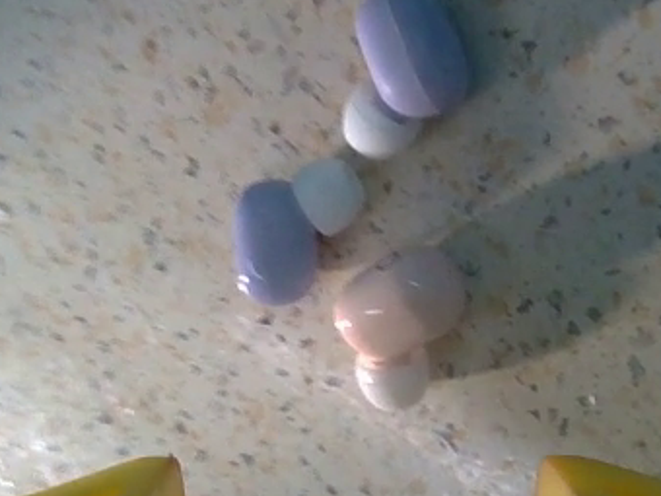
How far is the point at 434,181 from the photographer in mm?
124

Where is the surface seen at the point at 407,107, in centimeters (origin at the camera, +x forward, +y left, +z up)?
(11.3, -1.1, 2.1)

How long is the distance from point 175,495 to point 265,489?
0.058 metres

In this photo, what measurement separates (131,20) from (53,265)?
56mm

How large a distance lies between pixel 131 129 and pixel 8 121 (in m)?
0.036

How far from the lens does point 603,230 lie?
0.368 feet

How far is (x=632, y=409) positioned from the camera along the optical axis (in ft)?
0.371

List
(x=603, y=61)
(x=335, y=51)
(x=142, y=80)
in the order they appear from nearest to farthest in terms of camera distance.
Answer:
(x=603, y=61) < (x=335, y=51) < (x=142, y=80)

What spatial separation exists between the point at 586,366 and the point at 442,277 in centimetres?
2.6

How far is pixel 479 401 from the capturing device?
0.124 metres

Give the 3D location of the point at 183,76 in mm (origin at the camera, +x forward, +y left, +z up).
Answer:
(145, 28, 33)

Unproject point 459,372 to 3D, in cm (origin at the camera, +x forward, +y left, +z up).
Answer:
(12.5, -2.1, -2.0)

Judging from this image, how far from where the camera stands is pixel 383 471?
5.28 inches

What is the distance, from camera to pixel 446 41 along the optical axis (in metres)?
0.109

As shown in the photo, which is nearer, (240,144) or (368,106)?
(368,106)

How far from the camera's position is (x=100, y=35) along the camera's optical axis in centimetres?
15.4

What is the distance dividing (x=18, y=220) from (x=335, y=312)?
81 mm

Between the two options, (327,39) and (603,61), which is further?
(327,39)

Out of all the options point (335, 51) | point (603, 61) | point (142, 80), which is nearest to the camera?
point (603, 61)

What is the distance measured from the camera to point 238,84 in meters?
0.140

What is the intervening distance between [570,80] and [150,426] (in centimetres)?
10.6

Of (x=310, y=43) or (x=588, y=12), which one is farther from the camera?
(x=310, y=43)

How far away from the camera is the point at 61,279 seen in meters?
0.166
